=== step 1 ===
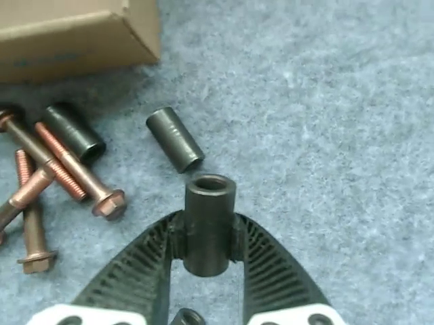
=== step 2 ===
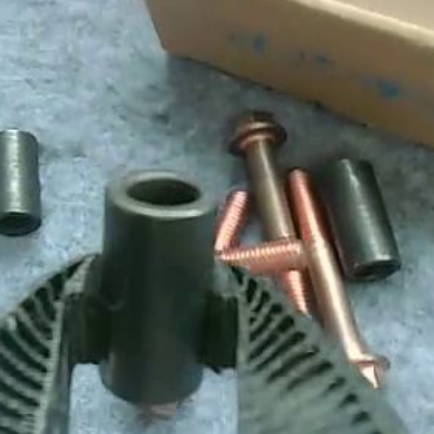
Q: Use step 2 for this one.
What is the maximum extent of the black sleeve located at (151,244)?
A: 3.9cm
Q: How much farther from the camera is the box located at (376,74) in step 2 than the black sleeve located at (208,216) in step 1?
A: 10.4cm
